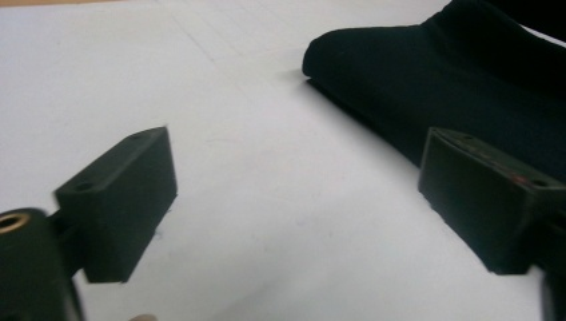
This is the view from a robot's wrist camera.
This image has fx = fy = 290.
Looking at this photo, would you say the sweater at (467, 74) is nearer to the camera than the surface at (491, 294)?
no
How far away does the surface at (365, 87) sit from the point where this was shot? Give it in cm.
21.7 cm or so.
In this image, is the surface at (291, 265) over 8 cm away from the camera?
yes
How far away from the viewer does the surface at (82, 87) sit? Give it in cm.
That's 21.0 cm.
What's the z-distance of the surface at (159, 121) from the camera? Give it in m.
0.193 m, roughly.
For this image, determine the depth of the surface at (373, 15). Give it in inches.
It's 16.1 in away.
